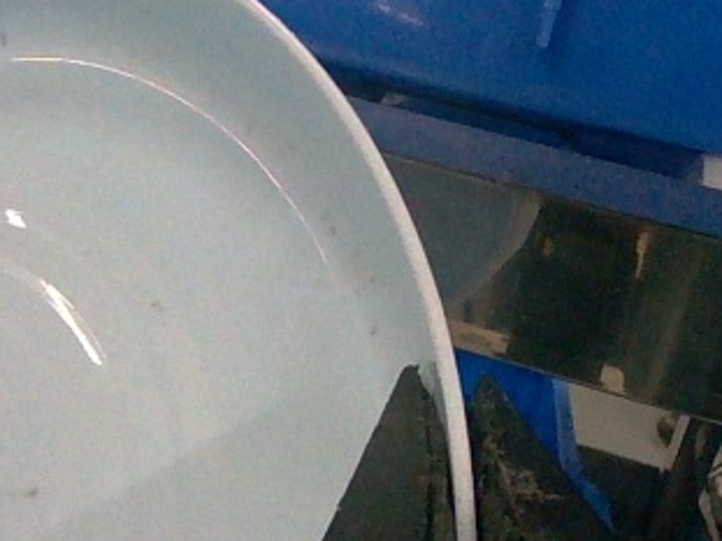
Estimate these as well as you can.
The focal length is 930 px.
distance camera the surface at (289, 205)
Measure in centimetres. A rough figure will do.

12 centimetres or so.

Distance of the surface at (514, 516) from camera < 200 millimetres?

Yep.

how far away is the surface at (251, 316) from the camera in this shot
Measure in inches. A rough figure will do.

Somewhere near 5 inches.

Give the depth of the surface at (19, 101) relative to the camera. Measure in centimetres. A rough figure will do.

That's 14 centimetres.

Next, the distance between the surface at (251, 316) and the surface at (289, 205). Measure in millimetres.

I'd say 15 millimetres.

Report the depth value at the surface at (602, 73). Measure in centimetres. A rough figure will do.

It's 19 centimetres away.

